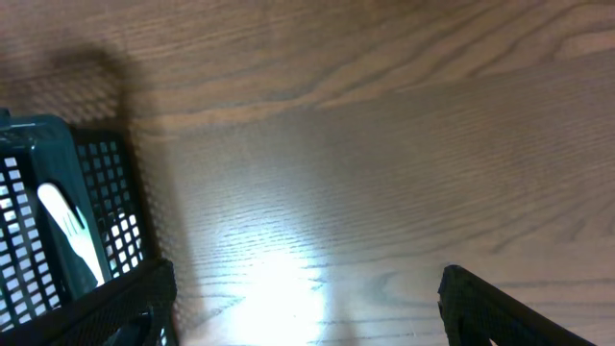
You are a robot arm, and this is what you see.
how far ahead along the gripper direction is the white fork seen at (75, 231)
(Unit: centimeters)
18.6cm forward.
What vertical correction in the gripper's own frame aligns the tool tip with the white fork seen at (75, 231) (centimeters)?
It's 11.4cm down in the gripper's frame.
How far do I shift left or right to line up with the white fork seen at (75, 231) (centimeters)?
About 23.3cm to the left.
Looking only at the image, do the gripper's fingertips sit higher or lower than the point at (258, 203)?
In the image, the gripper's fingertips appear lower than the point at (258, 203).
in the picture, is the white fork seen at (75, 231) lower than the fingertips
No.
